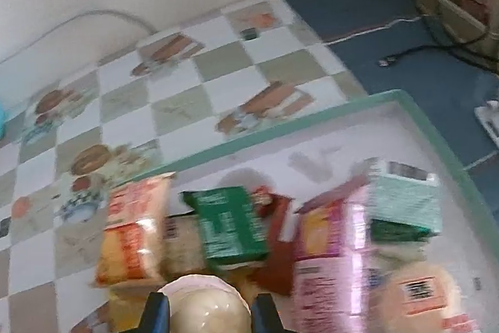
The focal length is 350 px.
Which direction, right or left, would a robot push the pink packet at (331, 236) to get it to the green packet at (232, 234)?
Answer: left
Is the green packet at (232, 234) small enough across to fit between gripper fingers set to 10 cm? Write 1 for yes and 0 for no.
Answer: 1
